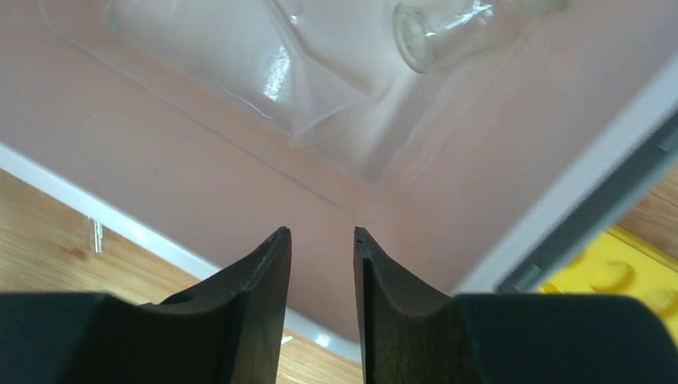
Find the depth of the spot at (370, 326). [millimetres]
It's roughly 83 mm from the lens.
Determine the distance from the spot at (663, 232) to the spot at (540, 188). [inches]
My estimate is 9.2 in.
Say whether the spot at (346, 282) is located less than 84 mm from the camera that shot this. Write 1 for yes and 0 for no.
0
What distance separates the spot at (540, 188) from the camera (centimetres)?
11.7 cm.
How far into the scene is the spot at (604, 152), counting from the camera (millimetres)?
Close to 105 mm.
